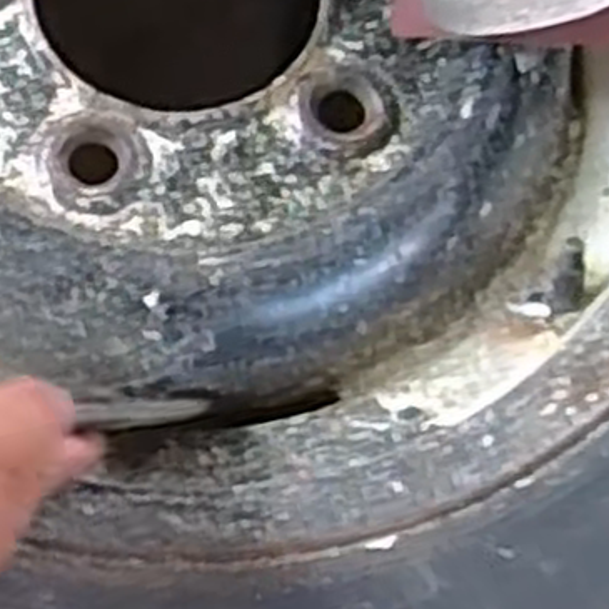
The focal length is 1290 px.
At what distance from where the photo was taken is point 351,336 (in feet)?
1.51

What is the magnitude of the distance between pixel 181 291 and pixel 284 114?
8.8cm

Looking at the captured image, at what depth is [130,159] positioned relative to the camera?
0.47 metres

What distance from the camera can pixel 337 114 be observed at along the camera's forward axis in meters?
0.49

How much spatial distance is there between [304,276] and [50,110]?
0.380ft

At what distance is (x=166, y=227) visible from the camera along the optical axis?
0.46 meters

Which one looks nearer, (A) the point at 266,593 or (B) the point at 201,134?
(A) the point at 266,593

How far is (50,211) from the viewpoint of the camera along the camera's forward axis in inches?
18.07

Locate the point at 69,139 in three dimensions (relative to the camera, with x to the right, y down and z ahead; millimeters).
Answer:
(-87, -61, 470)

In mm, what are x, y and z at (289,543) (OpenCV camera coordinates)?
(-5, 72, 406)

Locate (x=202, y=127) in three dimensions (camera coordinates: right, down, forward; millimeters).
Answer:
(-38, -66, 478)

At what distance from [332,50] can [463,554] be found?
19.9 cm

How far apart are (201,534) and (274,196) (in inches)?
5.14

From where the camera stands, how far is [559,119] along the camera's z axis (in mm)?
511

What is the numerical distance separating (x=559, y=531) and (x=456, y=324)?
0.11 meters

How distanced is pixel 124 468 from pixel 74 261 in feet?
0.24

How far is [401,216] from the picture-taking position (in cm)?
45.9

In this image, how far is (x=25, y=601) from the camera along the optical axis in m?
0.37

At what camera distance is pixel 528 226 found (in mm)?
503
